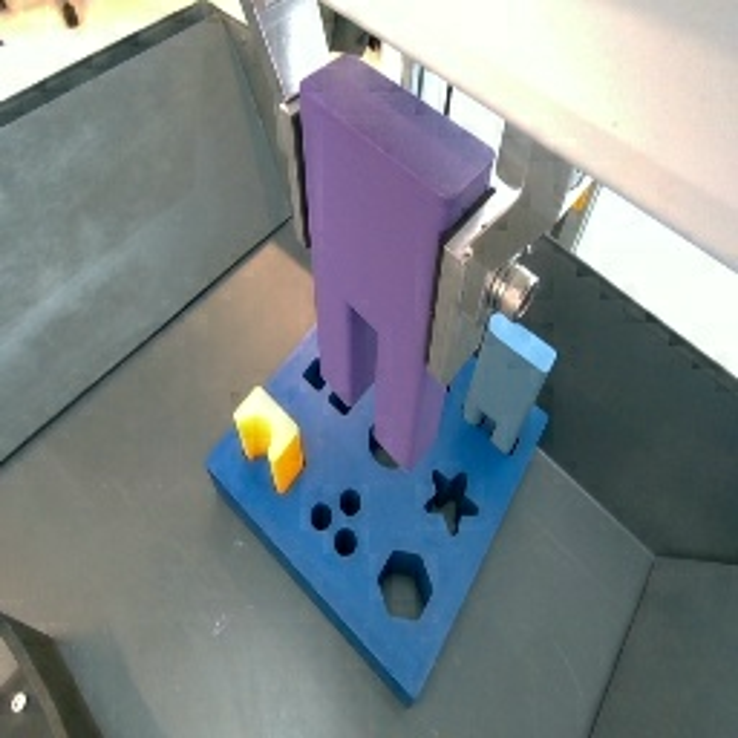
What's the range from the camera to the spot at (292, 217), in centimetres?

Roughly 60.8 centimetres.

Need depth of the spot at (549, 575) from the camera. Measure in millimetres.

Roughly 415 millimetres.

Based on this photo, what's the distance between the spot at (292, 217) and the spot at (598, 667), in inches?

Roughly 20.0 inches.

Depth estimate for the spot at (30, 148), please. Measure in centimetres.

Roughly 45.6 centimetres.

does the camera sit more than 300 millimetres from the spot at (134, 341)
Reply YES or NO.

YES.

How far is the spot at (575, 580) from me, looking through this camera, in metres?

Roughly 0.413 metres.

